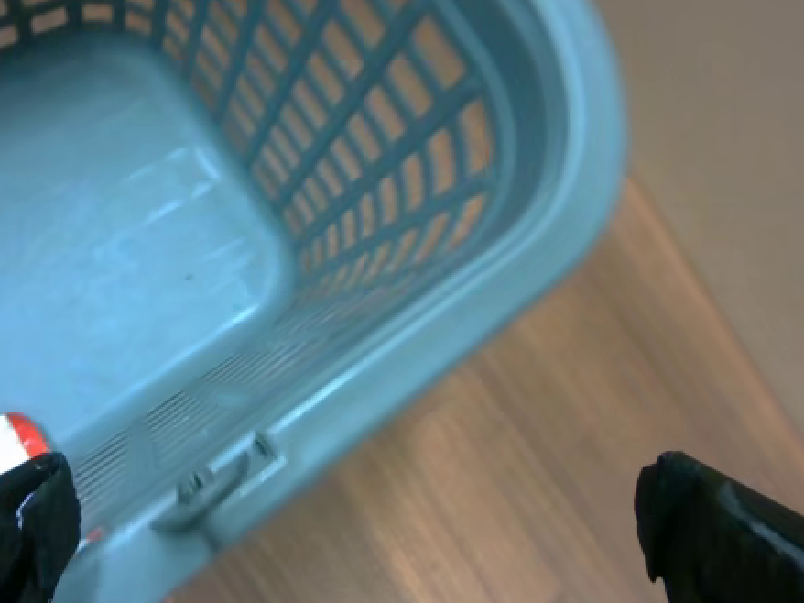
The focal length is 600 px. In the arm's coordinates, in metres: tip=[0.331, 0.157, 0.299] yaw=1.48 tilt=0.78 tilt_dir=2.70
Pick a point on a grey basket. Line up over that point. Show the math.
Grey basket: at (191, 175)
Spot straight below the gripper: (311, 472)
Error right in the picture ≈ -0.026 m
Error up in the picture ≈ 0.169 m
Picture right, in the arm's axes = (cos(yaw), sin(yaw)) = (cos(1.48), sin(1.48)) = (0.091, 0.996)
Picture up, in the arm's axes = (-sin(yaw), cos(yaw)) = (-0.996, 0.091)
Move = error right × picture right + error up × picture up = -0.026 × (0.091, 0.996) + 0.169 × (-0.996, 0.091) = (-0.171, -0.011) m
New position = tip + move = (0.331, 0.157) + (-0.171, -0.011) = (0.160, 0.146) m
Distance to move = √((-0.171)² + (-0.011)²) = 0.171 m
Lined up before the move (within 0.02 m)? 0.171 ≥ 0.02, so no
